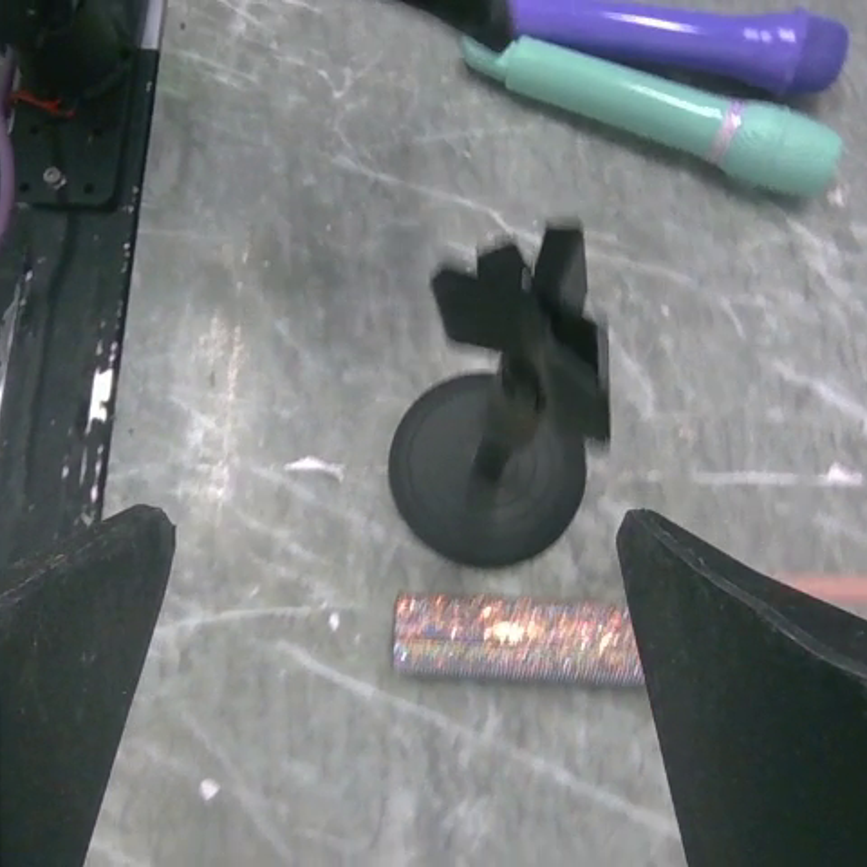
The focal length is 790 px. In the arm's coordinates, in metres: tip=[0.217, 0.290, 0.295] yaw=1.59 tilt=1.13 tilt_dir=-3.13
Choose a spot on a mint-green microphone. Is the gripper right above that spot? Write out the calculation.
Mint-green microphone: pixel (773, 149)
Where the gripper would land: (412, 595)
Gap right in the image ≈ 0.210 m
Gap up in the image ≈ 0.251 m
Image right, in the arm's axes = (cos(yaw), sin(yaw)) = (cos(1.59), sin(1.59)) = (-0.019, 1.000)
Image up, in the arm's axes = (-sin(yaw), cos(yaw)) = (-1.000, -0.019)
Move = gap right × image right + gap up × image up = 0.210 × (-0.019, 1.000) + 0.251 × (-1.000, -0.019) = (-0.255, 0.205) m
New position = tip + move = (0.217, 0.290) + (-0.255, 0.205) = (-0.038, 0.495) m
Length of the move = √((-0.255)² + 0.205²) = 0.327 m
Lined up (within 0.02 m)? 0.327 ≥ 0.02, so no
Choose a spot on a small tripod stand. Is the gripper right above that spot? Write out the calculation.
Small tripod stand: pixel (524, 497)
Where the gripper would land: (412, 595)
Gap right in the image ≈ 0.061 m
Gap up in the image ≈ 0.053 m
Image right, in the arm's axes = (cos(yaw), sin(yaw)) = (cos(1.59), sin(1.59)) = (-0.019, 1.000)
Image up, in the arm's axes = (-sin(yaw), cos(yaw)) = (-1.000, -0.019)
Move = gap right × image right + gap up × image up = 0.061 × (-0.019, 1.000) + 0.053 × (-1.000, -0.019) = (-0.054, 0.060) m
New position = tip + move = (0.217, 0.290) + (-0.054, 0.060) = (0.163, 0.350) m
Length of the move = √((-0.054)² + 0.060²) = 0.081 m
Lined up (within 0.02 m)? 0.081 ≥ 0.02, so no
